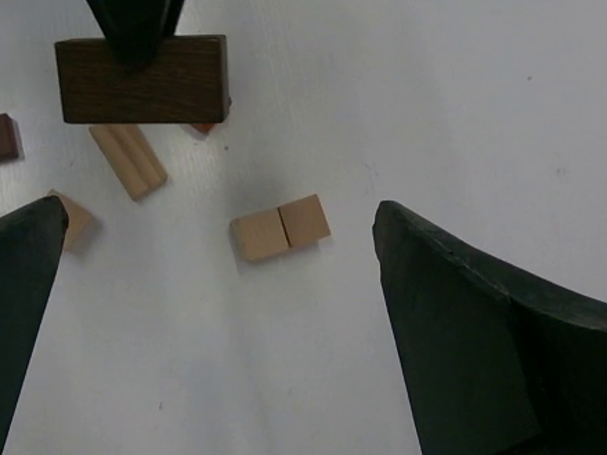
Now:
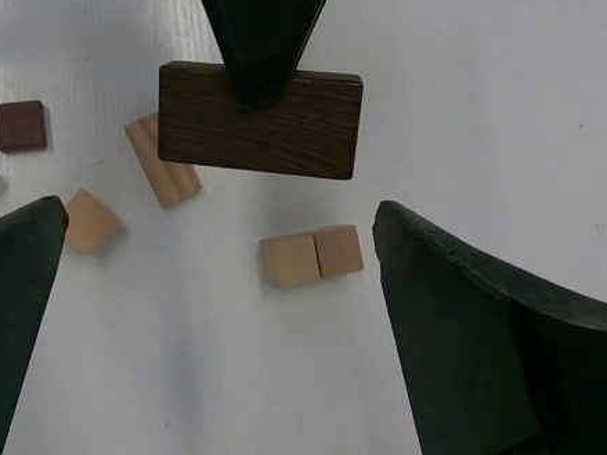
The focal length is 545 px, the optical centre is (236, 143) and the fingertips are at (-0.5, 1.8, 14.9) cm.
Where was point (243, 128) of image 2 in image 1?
[128, 87]
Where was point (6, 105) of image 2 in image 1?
out of view
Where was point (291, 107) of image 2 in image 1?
[163, 65]
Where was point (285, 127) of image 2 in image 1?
[162, 83]
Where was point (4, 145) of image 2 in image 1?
out of view
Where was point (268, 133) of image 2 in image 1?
[149, 89]
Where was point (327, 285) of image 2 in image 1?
[297, 255]
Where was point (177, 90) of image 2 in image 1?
[73, 61]
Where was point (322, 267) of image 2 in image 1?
[290, 237]
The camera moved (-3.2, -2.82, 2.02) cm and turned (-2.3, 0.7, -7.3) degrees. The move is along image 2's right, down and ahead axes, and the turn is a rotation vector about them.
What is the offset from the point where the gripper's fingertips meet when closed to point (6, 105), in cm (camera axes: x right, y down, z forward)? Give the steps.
In image 1: out of view, so can't triangulate
Depth ≈ 34.6 cm
Right of the camera = (x - centre x) * depth / focal length = (6 - 236) * 34.6 / 545 = -14.6 cm
Down from the camera = (y - centre y) * depth / focal length = (105 - 143) * 34.6 / 545 = -2.4 cm
From the fingertips = (right, down, depth) - fingertips = (-14.6, -2.4, 34.6) - (-0.5, 1.8, 14.9) = (-14.1, -4.2, 19.7) cm
Is that point where the fingertips would close? no
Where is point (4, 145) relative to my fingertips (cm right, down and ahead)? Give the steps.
In image 1: out of view, so can't triangulate
Depth ≈ 34.2 cm
Right of the camera = (x - centre x) * depth / focal length = (4 - 236) * 34.2 / 545 = -14.6 cm
Down from the camera = (y - centre y) * depth / focal length = (145 - 143) * 34.2 / 545 = 0.1 cm
From the fingertips = (right, down, depth) - fingertips = (-14.6, 0.1, 34.2) - (-0.5, 1.8, 14.9) = (-14.1, -1.7, 19.3) cm
Is that point where the fingertips would close? no
